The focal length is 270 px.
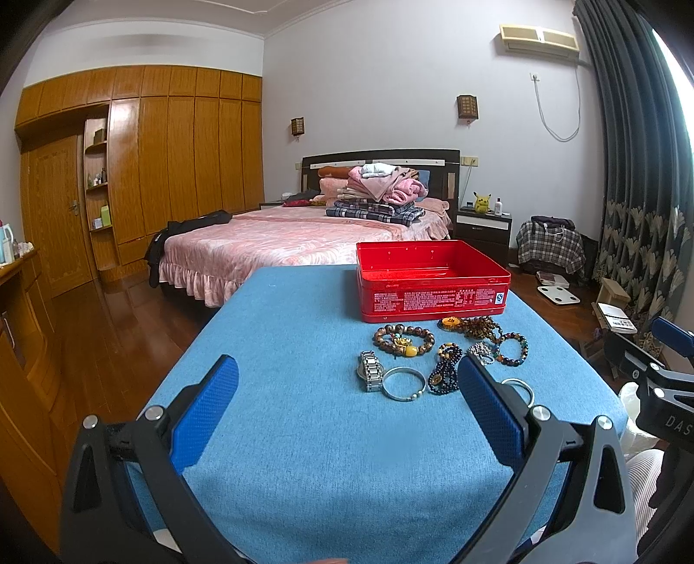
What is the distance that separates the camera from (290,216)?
6.211ft

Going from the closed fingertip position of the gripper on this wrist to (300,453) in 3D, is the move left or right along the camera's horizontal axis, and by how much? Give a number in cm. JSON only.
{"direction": "left", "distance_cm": 4.0}

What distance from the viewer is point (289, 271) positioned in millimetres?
627

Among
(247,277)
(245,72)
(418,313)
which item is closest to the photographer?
(418,313)

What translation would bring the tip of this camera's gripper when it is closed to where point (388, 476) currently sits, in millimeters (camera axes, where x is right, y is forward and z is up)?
(31, 37, -114)

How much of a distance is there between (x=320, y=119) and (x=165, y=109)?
1950mm

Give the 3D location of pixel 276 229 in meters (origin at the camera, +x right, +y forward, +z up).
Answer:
(-0.388, 1.374, 0.295)

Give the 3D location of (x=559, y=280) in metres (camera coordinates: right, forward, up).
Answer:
(1.755, 1.707, 0.040)

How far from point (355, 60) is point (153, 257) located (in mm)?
2928

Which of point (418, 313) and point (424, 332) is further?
point (418, 313)

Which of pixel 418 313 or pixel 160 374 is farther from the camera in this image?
pixel 160 374

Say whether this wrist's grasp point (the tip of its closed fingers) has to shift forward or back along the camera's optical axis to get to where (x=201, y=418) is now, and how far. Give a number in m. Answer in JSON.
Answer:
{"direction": "back", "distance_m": 0.058}

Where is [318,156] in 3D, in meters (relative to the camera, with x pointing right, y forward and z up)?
(-0.374, 3.010, 1.576)

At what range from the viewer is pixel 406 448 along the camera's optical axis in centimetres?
19.2

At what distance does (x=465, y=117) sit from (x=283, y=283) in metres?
2.451

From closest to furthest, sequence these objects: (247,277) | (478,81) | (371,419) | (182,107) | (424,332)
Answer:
(371,419)
(424,332)
(247,277)
(478,81)
(182,107)

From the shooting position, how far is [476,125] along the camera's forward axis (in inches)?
77.59

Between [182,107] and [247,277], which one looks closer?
[247,277]

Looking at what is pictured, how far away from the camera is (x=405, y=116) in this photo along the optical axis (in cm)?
230.4

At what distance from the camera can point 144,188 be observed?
2177 millimetres

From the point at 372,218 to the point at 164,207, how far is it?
8.196 feet

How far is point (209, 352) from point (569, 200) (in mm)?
2735

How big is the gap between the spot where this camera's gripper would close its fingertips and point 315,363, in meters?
0.192

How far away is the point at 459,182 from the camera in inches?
89.57

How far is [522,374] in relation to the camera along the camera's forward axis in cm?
25.7

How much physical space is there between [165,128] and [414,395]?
3478 mm

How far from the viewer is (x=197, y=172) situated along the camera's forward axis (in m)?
2.721
